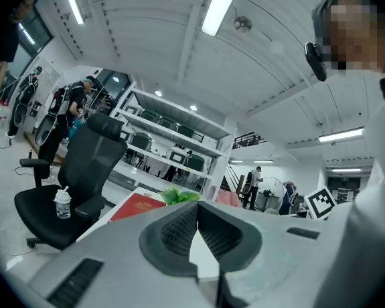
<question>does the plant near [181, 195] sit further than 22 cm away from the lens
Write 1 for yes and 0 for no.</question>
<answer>1</answer>
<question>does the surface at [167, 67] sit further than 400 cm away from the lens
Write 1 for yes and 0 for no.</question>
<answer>0</answer>
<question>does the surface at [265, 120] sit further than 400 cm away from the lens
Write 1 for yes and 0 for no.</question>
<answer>0</answer>
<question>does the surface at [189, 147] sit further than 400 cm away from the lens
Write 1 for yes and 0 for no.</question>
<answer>0</answer>
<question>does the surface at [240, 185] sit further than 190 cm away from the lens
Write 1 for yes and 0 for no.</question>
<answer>1</answer>
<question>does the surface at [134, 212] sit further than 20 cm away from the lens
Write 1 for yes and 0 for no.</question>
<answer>1</answer>
